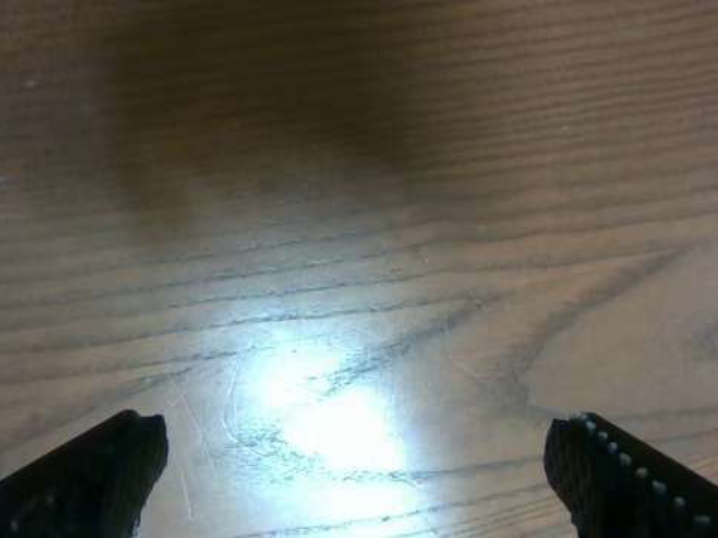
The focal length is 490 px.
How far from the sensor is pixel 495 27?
0.16 m

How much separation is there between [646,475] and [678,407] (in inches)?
6.97

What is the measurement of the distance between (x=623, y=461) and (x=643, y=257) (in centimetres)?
14.2

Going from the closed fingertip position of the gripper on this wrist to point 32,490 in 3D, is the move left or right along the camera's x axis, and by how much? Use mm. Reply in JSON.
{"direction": "left", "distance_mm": 43}

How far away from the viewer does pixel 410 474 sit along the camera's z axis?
0.642ft

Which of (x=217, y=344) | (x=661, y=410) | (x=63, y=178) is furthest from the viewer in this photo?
(x=661, y=410)

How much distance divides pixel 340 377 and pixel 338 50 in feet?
0.37

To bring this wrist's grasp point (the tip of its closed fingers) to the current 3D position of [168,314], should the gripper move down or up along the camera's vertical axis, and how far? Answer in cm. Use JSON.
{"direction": "up", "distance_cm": 1.8}

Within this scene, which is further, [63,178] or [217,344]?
[217,344]

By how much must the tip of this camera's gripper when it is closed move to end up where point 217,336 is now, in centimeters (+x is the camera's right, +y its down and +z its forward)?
(-4.8, -1.0, 7.4)

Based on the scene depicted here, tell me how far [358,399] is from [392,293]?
4.3 centimetres

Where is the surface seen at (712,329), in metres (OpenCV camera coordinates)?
(0.153, 0.026, 0.208)

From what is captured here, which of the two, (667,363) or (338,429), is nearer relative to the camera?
(338,429)

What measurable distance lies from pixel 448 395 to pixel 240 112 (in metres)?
0.13

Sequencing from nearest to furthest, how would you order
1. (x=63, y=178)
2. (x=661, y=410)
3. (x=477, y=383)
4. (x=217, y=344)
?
1. (x=63, y=178)
2. (x=217, y=344)
3. (x=477, y=383)
4. (x=661, y=410)

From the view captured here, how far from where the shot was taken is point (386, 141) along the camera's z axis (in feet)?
0.54

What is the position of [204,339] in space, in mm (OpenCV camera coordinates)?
(-54, 25, 168)

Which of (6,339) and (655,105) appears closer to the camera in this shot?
(6,339)

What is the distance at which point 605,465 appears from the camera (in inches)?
3.21

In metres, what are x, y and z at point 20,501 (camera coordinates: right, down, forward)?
(-0.043, 0.030, 0.062)

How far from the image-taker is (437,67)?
0.16m

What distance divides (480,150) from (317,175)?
0.192 feet

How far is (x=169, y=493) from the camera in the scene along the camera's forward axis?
178 mm

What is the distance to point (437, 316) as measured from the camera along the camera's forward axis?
0.18m

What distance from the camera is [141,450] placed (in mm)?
95

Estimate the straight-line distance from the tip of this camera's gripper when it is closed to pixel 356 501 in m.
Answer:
0.12

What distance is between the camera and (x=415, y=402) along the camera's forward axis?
189 millimetres
